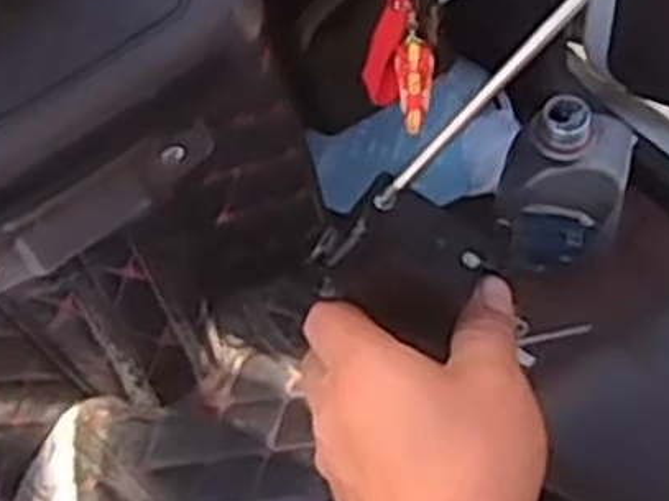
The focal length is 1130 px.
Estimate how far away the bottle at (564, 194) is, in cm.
94.1
